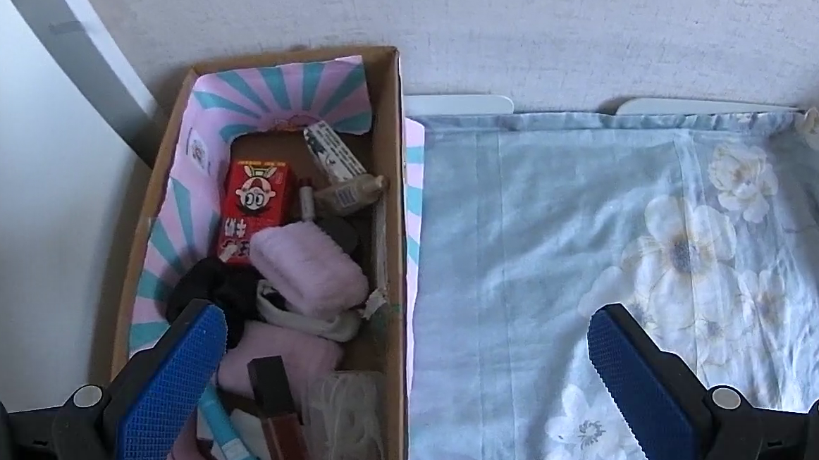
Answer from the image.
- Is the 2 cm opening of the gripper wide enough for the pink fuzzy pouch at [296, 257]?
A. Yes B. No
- B
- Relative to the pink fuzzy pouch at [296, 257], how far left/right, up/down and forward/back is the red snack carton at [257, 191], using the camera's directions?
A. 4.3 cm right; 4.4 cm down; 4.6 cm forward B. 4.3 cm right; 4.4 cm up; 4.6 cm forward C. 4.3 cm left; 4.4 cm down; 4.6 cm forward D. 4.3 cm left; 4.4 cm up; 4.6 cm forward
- D
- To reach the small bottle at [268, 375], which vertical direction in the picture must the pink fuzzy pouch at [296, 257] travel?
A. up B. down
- B
